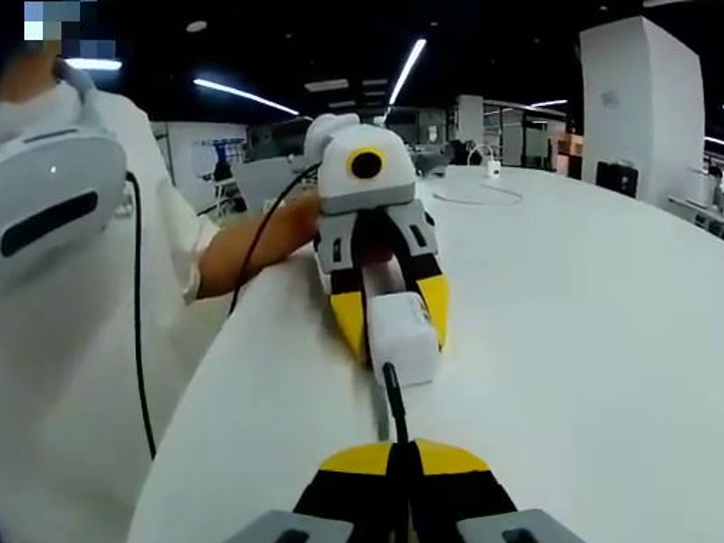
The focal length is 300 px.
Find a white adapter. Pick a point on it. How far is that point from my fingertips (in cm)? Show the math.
Where the fingertips would meet: at (428, 434), depth ~ 12.8 cm
White adapter: at (401, 330), depth ~ 16.0 cm
Ahead = object depth - fingertip depth = 16.0 - 12.8 = 3.2 cm
Right of the fingertips ~ -1.2 cm
Down from the fingertips ~ -4.5 cm
Straight-line distance = sqrt(ahead**2 + right**2 + down**2) = sqrt(3.2**2 + (-1.2)**2 + (-4.5)**2) = 5.7 cm
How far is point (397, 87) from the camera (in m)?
4.82
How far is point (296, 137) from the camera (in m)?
5.30
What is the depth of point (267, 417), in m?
0.15
